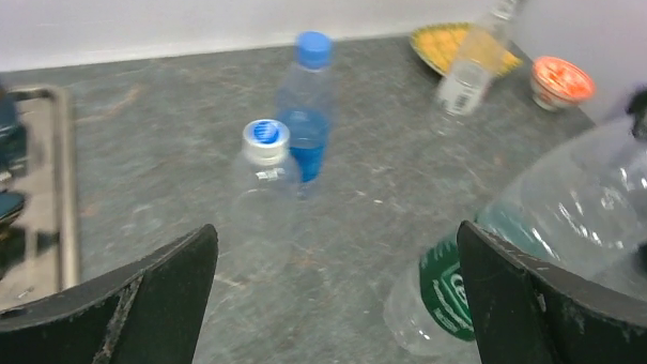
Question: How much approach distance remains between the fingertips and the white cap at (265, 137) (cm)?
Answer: Around 14.5 centimetres.

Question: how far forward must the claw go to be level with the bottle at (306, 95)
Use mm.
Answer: Around 246 millimetres.

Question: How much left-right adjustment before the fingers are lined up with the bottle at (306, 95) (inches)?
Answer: 1.3 inches to the left.

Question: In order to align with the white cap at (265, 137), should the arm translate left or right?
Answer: Left.

